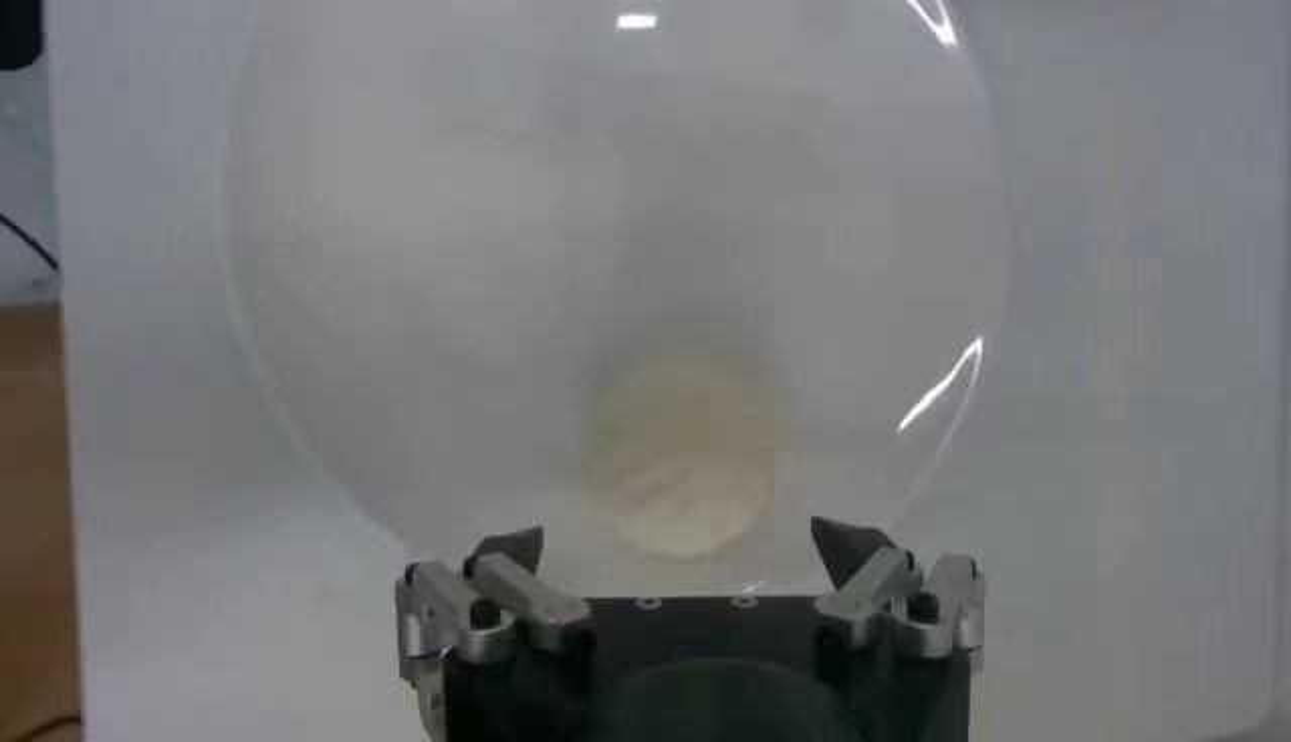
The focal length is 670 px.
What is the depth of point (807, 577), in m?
0.302
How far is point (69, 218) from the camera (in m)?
0.229
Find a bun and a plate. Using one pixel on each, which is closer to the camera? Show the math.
Bun: at (682, 454), depth ≈ 28.4 cm
Plate: at (404, 303), depth ≈ 25.1 cm
Depths: 25.1 < 28.4
Closer to the camera: plate
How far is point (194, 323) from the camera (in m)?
0.239
